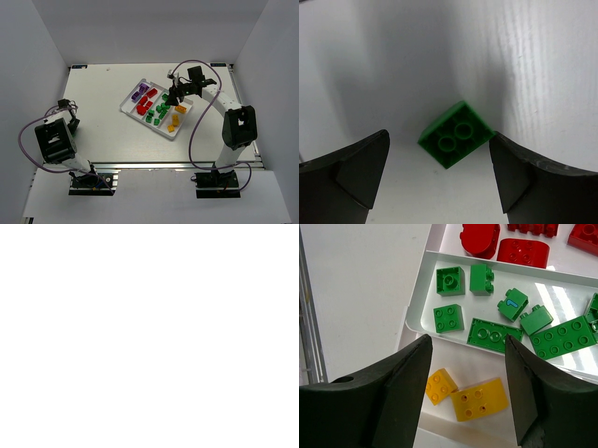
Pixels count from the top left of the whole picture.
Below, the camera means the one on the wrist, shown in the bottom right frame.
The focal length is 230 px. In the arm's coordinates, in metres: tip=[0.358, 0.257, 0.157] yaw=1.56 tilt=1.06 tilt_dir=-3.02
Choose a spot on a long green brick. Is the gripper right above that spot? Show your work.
Long green brick: at (563, 337)
Where the gripper would land: (496, 345)
Gap right in the picture ≈ 0.075 m
Gap up in the picture ≈ 0.008 m
Picture right, in the arm's axes = (cos(yaw), sin(yaw)) = (cos(1.56), sin(1.56)) = (0.011, 1.000)
Picture up, in the arm's axes = (-sin(yaw), cos(yaw)) = (-1.000, 0.011)
Move = gap right × picture right + gap up × picture up = 0.075 × (0.011, 1.000) + 0.008 × (-1.000, 0.011) = (-0.007, 0.075) m
Target = tip + move = (0.358, 0.257) + (-0.007, 0.075) = (0.351, 0.332) m
Distance to move = √((-0.007)² + 0.075²) = 0.075 m
Lined up (within 0.02 m)? 0.075 ≥ 0.02, so no
